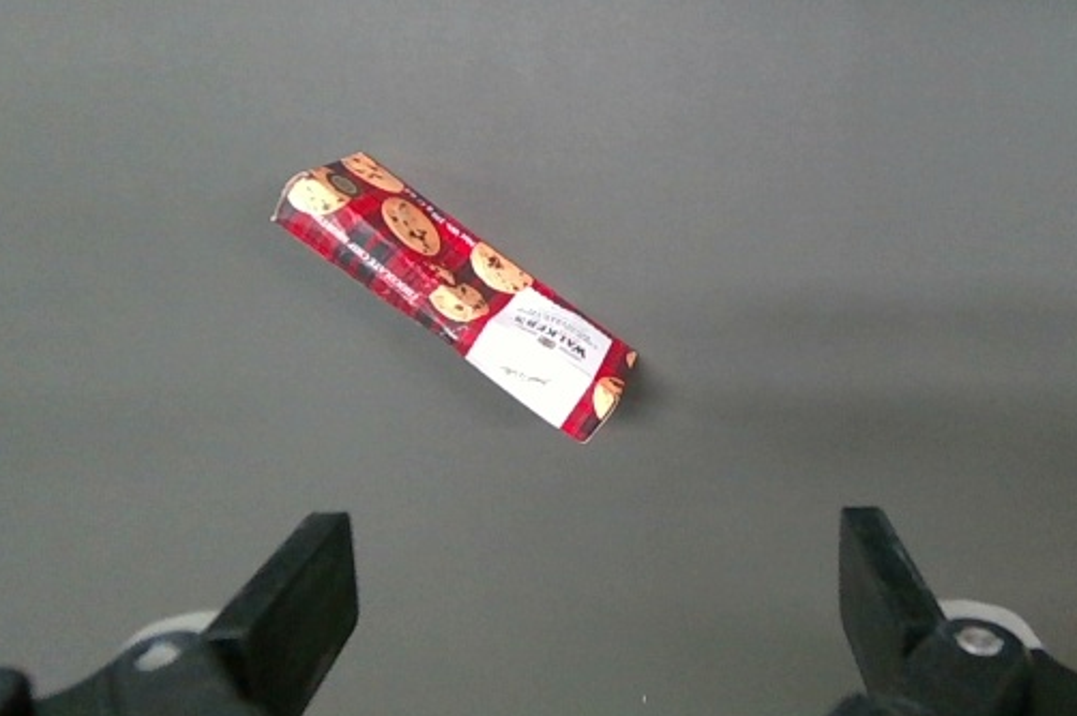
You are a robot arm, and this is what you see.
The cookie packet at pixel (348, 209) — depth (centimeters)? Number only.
48.4
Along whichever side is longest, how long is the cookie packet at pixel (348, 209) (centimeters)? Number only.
23.6
